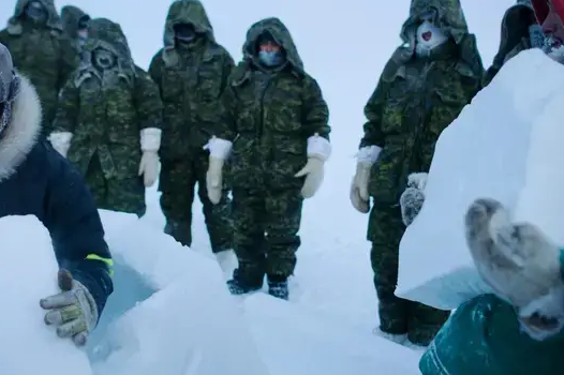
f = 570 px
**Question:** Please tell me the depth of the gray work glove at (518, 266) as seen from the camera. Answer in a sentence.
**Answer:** That's 0.85 m.

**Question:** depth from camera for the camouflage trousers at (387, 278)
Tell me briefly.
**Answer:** 2.98 m from the camera.

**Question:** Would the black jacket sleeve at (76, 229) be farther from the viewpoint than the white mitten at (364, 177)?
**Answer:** No

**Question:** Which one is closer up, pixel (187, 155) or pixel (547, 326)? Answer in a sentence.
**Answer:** Pixel (547, 326) sits closer.

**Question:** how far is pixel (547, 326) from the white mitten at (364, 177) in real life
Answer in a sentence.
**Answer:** I'd say 2.37 m.

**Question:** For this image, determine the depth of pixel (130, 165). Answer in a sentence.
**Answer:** I'd say 4.24 m.

